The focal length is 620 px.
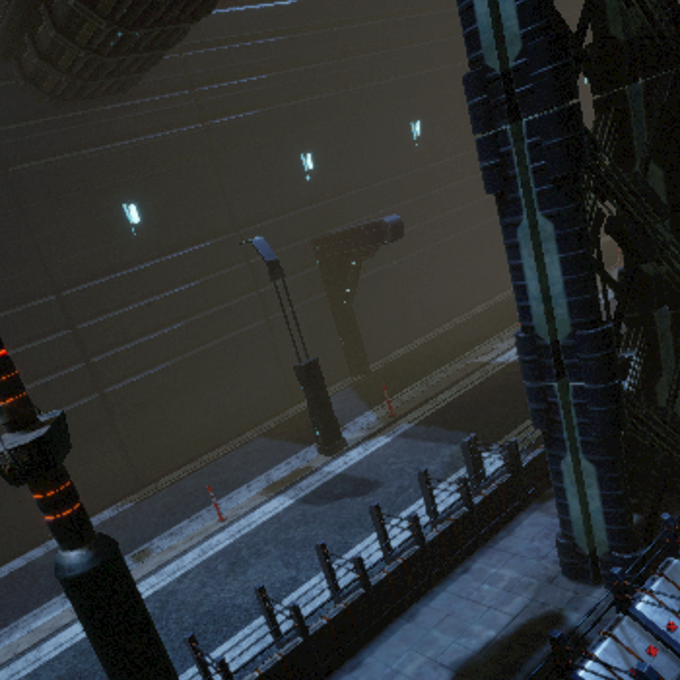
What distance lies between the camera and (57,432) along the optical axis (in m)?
4.66

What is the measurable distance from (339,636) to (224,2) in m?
19.0

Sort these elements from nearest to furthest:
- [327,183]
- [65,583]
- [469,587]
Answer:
[65,583], [469,587], [327,183]

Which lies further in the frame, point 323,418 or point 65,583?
point 323,418

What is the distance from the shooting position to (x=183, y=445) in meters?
18.3

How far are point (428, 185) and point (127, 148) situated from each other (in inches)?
472

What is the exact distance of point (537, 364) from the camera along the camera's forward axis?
8.03 meters

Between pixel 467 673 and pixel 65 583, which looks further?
pixel 467 673

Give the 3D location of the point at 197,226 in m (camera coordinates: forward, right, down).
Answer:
(18.99, -4.36, -3.29)

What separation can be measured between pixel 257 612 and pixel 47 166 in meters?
12.5

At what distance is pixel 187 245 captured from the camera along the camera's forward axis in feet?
62.3

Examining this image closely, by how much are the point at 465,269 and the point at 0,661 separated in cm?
2195

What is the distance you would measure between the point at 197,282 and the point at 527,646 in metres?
14.0

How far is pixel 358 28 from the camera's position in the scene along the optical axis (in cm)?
2313

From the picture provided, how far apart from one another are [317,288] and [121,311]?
276 inches

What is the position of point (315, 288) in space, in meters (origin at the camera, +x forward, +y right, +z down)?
(21.58, -0.92, -1.61)

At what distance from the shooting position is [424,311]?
25.3 metres

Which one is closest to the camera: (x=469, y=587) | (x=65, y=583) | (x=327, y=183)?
(x=65, y=583)

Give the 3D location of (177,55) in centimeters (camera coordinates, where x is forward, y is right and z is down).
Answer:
(1864, -471, -790)

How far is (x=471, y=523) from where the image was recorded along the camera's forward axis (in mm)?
10061

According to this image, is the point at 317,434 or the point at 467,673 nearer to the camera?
the point at 467,673

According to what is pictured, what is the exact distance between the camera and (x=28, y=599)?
1247 centimetres

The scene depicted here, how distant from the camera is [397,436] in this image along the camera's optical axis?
15.8 metres
